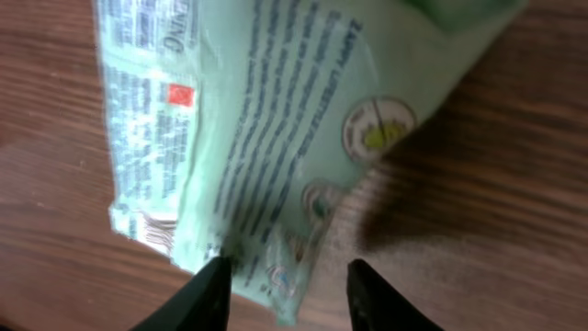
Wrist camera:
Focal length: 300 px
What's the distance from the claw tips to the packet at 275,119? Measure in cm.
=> 4.9 centimeters
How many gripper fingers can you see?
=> I can see two gripper fingers.
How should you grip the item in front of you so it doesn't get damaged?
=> Pinch it gently by an edge.
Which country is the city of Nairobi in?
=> Kenya.
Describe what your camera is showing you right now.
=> I see a pale green, crinkled packet with rows of small printed text lying on a dark brown wood-grain surface. The tips of two dark gripper fingers show at the bottom of the view. The picture is a little blurry.
